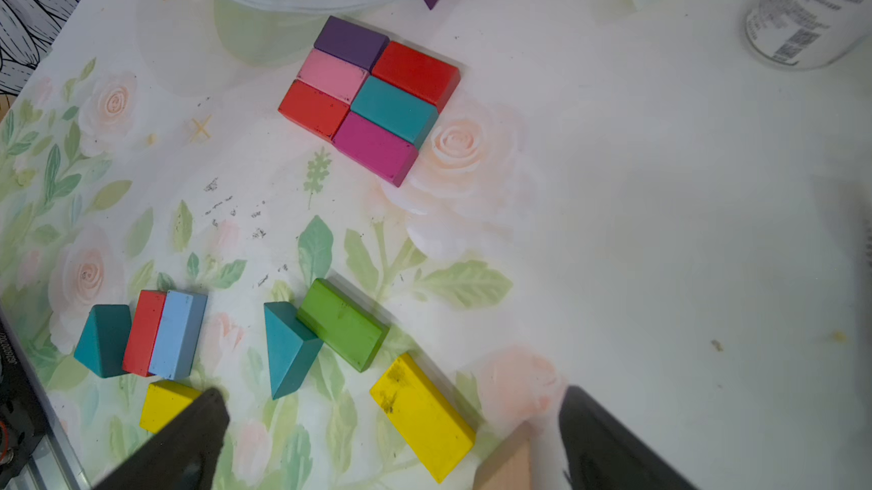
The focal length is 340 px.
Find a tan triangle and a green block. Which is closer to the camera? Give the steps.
Tan triangle: at (503, 476), depth ≈ 16.8 cm
Green block: at (344, 326), depth ≈ 22.5 cm
Comparison: 16.8 < 22.5
Answer: tan triangle
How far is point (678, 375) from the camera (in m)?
0.178
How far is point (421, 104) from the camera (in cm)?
24.3
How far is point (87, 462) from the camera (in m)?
0.287
